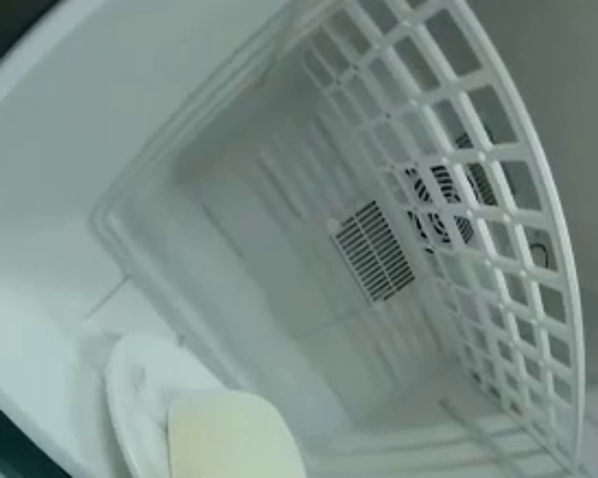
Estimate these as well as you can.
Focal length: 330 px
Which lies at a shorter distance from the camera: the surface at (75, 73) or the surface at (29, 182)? surface at (75, 73)
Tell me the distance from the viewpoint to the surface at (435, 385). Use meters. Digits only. 0.332
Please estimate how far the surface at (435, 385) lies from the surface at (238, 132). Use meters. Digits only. 0.306
